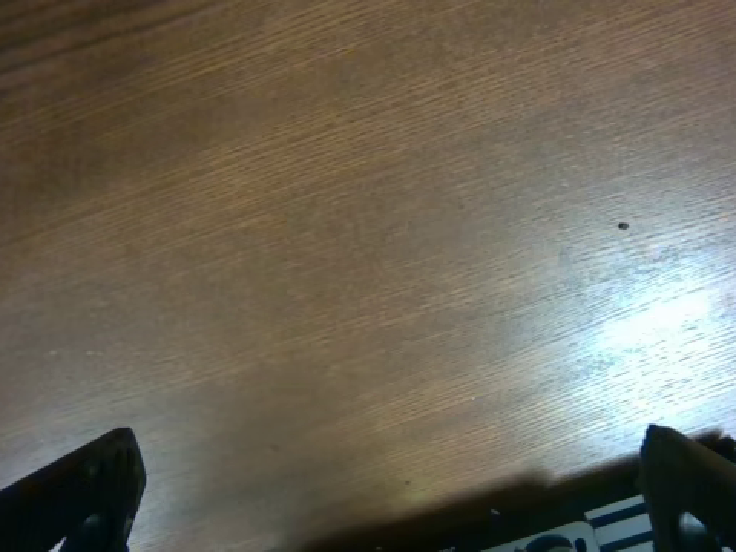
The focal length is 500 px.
<question>Can you measure pixel [51, 517] to pixel [615, 175]? Report lengths in cm. Digits only.</question>
<answer>26.9</answer>
<question>Can you measure pixel [85, 354] to pixel [451, 287]? Report lengths in cm. Digits only.</question>
<answer>20.7</answer>
<question>Can you measure pixel [45, 259] to pixel [322, 407]? Report lengths in cm. Digits only.</question>
<answer>17.0</answer>
<question>Of pixel [51, 517] and pixel [411, 400], which one is farther from the camera?</question>
<answer>pixel [411, 400]</answer>
